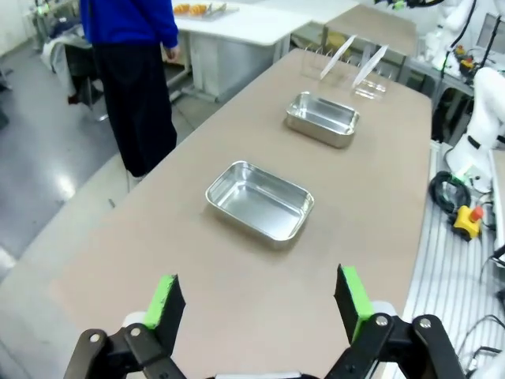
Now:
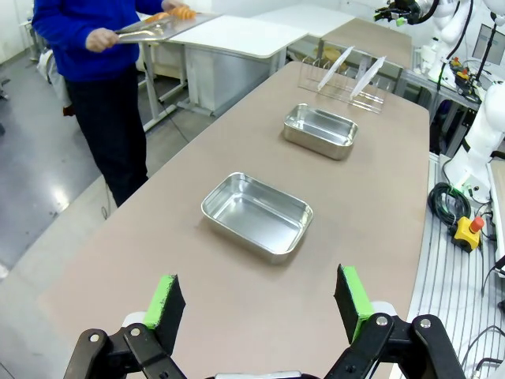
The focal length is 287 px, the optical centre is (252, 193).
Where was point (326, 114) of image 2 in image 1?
[328, 103]
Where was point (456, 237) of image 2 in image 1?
[456, 225]
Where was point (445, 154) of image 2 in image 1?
[447, 142]
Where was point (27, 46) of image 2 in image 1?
[30, 36]
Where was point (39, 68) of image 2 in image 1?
[43, 58]
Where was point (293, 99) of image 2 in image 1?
[296, 87]
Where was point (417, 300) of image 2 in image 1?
[415, 288]
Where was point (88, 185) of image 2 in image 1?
[94, 172]
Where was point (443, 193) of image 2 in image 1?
[444, 182]
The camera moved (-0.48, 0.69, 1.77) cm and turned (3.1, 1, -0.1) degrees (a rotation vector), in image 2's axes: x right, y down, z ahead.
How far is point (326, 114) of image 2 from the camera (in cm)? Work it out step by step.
In image 1: (328, 103)
Lens distortion: too large to triangulate
Estimated depth ~ 76.4 cm
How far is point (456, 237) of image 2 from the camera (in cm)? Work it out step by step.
In image 1: (456, 225)
Lens distortion: too large to triangulate
Estimated depth ~ 67.8 cm
